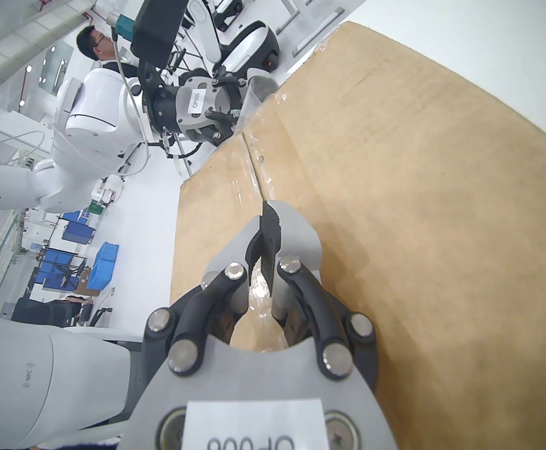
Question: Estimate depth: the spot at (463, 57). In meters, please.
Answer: About 0.221 m

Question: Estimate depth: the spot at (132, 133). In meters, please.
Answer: About 0.266 m

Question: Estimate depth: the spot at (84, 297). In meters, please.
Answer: About 2.767 m

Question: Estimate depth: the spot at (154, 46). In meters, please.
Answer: About 0.166 m

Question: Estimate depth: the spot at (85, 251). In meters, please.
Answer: About 4.102 m

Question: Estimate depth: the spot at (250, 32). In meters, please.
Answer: About 1.645 m

